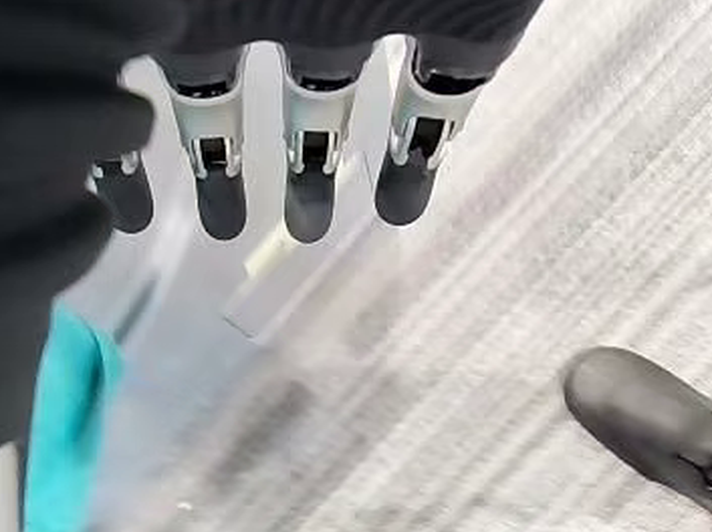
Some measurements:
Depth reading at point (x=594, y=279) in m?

Roughly 0.496 m.

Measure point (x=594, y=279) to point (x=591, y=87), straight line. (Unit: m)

Roughly 0.147 m.

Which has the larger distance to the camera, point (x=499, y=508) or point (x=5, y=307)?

Point (x=499, y=508).

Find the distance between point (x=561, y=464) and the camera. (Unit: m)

Roughly 0.460 m.

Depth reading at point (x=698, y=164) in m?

Roughly 0.516 m.

